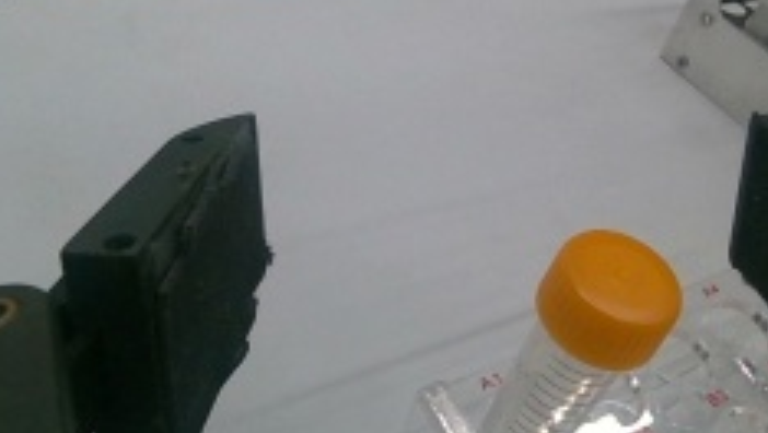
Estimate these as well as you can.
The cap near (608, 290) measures 1.9 cm across.
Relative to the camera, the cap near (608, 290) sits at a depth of 11.0 cm.
